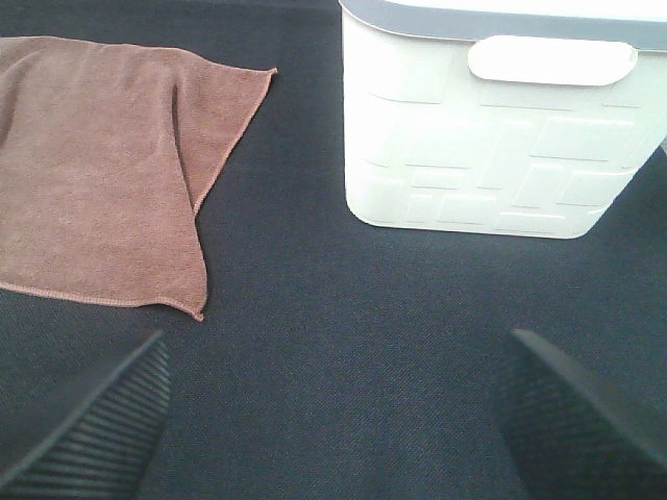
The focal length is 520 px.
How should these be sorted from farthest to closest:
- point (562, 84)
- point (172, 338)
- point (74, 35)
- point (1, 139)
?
point (74, 35) > point (1, 139) > point (172, 338) > point (562, 84)

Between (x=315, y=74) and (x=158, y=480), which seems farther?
(x=315, y=74)

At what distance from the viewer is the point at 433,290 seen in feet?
1.356

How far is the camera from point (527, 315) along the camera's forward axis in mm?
402

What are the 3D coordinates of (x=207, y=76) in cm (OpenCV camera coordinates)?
(-13.9, -17.1, 57.7)

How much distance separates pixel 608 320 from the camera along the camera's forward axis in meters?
0.401

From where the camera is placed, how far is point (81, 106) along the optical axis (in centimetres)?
53.8

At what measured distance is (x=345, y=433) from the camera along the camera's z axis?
1.125 ft

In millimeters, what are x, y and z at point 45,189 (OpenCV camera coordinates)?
(-256, -38, 468)

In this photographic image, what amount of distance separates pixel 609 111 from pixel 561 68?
0.193 feet

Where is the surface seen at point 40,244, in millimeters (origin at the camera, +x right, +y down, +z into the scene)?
(-240, 10, 430)

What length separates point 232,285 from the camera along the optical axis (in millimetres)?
411

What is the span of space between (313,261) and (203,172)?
0.145 metres

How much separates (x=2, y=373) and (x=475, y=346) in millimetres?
333

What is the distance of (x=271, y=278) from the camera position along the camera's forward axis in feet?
1.365

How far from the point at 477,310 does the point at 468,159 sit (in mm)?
118

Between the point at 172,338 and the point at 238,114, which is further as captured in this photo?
the point at 238,114

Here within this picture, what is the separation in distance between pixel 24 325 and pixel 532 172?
385mm

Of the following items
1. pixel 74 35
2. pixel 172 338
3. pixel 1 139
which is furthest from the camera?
pixel 74 35

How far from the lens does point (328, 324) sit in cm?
39.2

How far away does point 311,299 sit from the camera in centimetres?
40.5

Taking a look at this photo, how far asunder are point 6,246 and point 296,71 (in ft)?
1.100

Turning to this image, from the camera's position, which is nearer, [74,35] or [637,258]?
[637,258]
